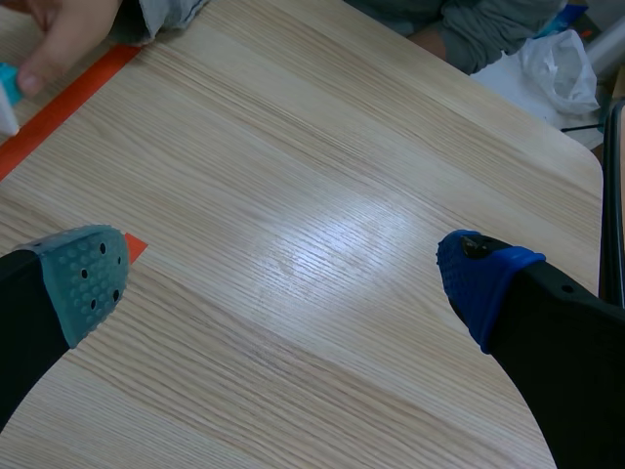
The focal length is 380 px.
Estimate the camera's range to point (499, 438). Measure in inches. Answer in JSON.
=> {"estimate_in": 12.6}
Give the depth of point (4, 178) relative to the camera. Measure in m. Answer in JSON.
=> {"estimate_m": 0.282}
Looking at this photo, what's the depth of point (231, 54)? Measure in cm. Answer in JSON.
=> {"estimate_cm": 39.0}
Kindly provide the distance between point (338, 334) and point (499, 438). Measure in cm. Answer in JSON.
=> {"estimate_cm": 16.5}
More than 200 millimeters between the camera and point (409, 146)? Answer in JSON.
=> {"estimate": true}
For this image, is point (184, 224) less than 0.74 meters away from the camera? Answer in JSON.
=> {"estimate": true}
